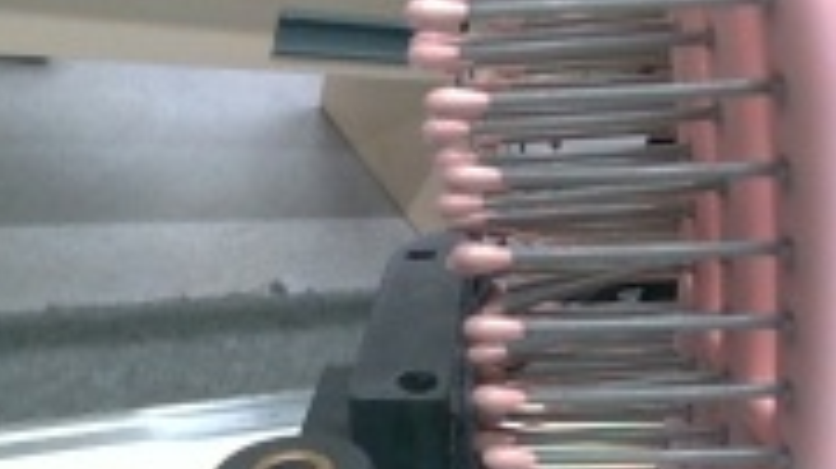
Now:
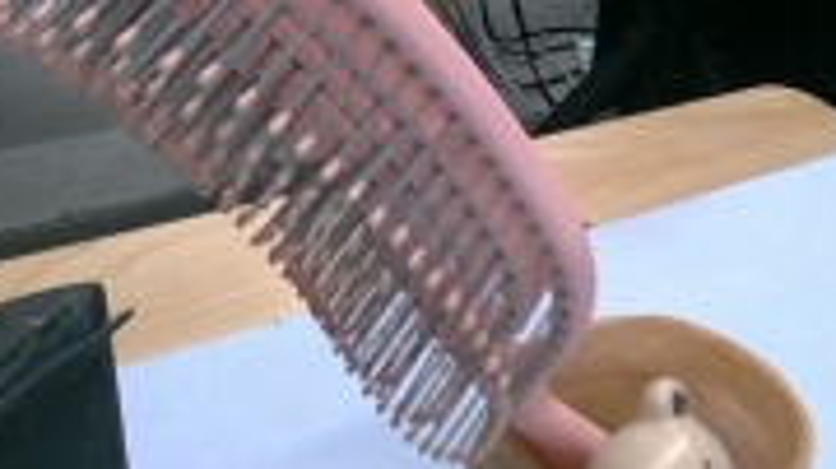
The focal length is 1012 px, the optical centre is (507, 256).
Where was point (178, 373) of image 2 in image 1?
out of view
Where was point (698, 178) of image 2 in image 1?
out of view
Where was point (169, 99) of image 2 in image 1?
moved
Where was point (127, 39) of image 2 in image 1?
moved
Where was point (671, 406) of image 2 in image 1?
out of view
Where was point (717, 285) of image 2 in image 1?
out of view
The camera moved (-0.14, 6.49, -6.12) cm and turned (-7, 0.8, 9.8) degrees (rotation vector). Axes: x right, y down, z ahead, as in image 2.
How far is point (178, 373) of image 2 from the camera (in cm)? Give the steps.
Same point in image 1: out of view, so can't triangulate
Depth: about 32.2 cm
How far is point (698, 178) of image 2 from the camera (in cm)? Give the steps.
Same point in image 1: out of view, so can't triangulate
Depth: about 50.0 cm
